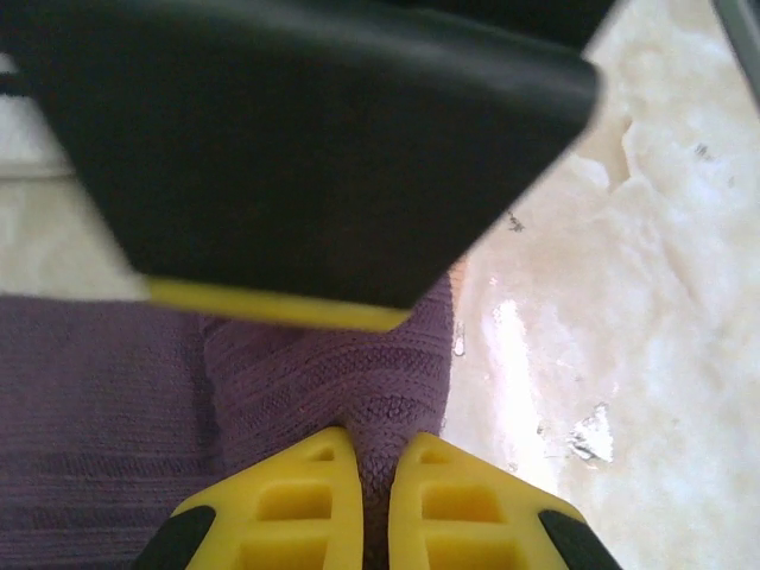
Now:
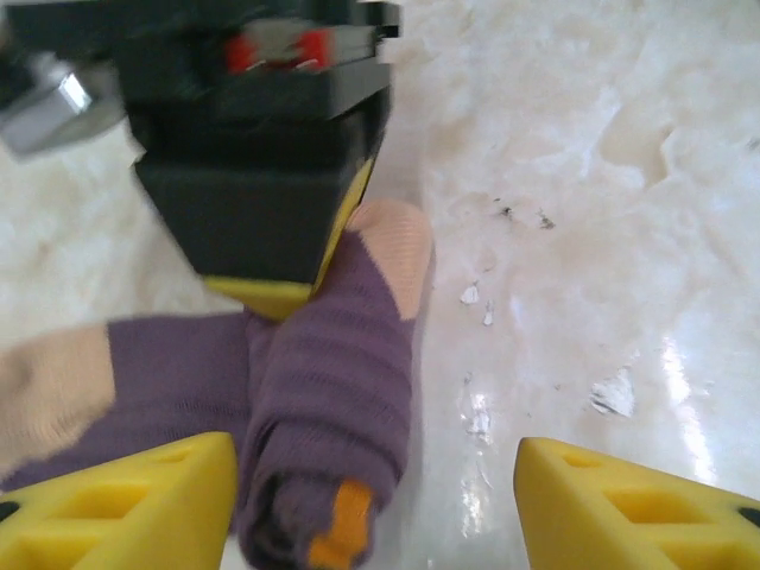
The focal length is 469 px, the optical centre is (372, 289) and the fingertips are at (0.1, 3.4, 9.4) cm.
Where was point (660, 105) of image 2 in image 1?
[619, 89]
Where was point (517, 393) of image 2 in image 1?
[498, 441]
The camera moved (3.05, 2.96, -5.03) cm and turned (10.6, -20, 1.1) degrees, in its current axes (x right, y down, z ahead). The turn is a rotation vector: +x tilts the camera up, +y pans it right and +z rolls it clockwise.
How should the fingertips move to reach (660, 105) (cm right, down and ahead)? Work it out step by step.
Same point in image 1: (619, 89)
Lens distortion: small
With the camera's turn undone = (619, 89) rotated by (-10.6, 20, -1.1) degrees = (852, 136)
Shift in x = 852 - 660 = 192 px
Pixels from centre = 852 - 372 = 480 px
Depth = (focal length * move right - pixels from centre * move ahead) / shift = (469 * 3.05 - 480 * (-5.03)) / 192 = (1430.45 - (-2414.4)) / 192 = 3844.85 / 192 = 20.0 cm
Right of the camera: about 12.5 cm
Down from the camera: about -8.0 cm
From the fingertips = (right, down, depth) - fingertips = (12.5, -8.0, 20.0) - (0.1, 3.4, 9.4) = (12.4, -11.4, 10.6) cm
Is that point where the fingertips would close? no
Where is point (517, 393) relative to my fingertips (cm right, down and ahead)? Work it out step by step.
Same point in image 1: (498, 441)
Lens distortion: small
With the camera's turn undone = (498, 441) rotated by (-10.6, 20, -1.1) degrees = (730, 582)
Shift in x = 730 - 517 = 213 px
Pixels from centre = 730 - 372 = 358 px
Depth = (focal length * move right - pixels from centre * move ahead) / shift = (469 * 3.05 - 358 * (-5.03)) / 213 = (1430.45 - (-1800.74)) / 213 = 3231.19 / 213 = 15.2 cm
Right of the camera = (x - centre x) * depth / focal length = (517 - 372) * 15.2 / 469 = 4.7 cm
Down from the camera = (y - centre y) * depth / focal length = (393 - 289) * 15.2 / 469 = 3.4 cm
From the fingertips = (right, down, depth) - fingertips = (4.7, 3.4, 15.2) - (0.1, 3.4, 9.4) = (4.6, 0.0, 5.8) cm
Is that point where the fingertips would close? no
